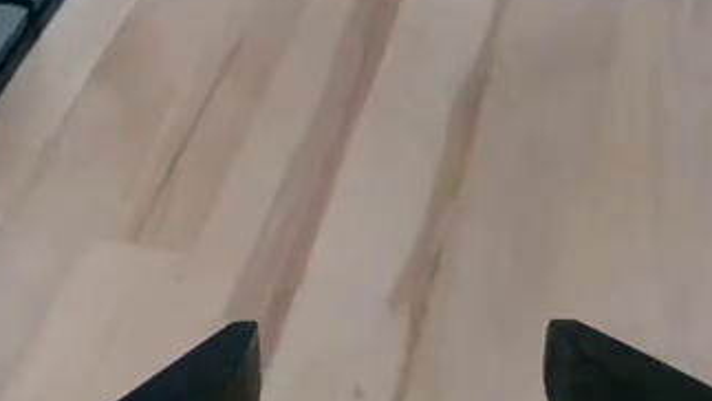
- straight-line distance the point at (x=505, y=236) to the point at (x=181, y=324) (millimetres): 119
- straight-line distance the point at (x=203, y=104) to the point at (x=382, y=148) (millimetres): 86
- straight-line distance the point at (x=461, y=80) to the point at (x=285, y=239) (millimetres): 98
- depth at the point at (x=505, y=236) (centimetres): 25.0
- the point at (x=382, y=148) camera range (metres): 0.282
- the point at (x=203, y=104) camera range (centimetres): 31.3
